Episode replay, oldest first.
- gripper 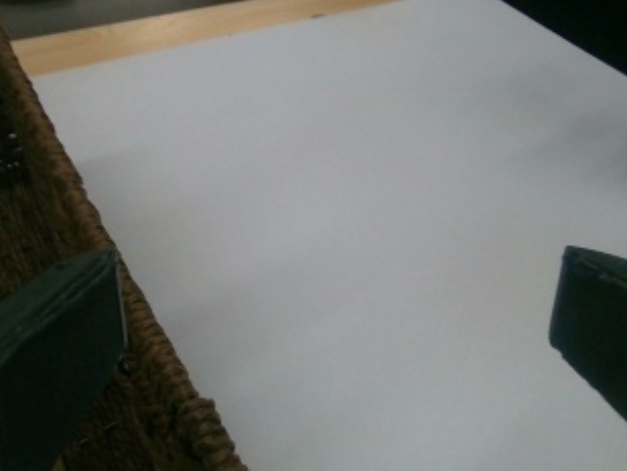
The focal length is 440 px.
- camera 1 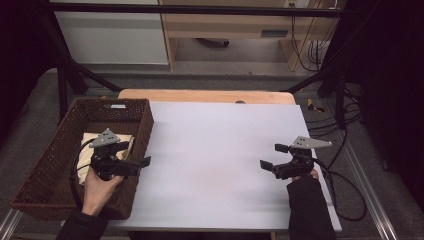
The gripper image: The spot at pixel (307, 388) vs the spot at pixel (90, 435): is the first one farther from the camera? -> yes
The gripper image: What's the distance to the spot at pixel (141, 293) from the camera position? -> 0.128 m
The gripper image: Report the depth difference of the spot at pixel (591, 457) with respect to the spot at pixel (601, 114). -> -0.232 m
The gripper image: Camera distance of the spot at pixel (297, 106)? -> 0.387 m
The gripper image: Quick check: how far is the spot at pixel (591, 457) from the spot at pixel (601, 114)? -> 0.370 m
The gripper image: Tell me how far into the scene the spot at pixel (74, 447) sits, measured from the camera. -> 0.195 m
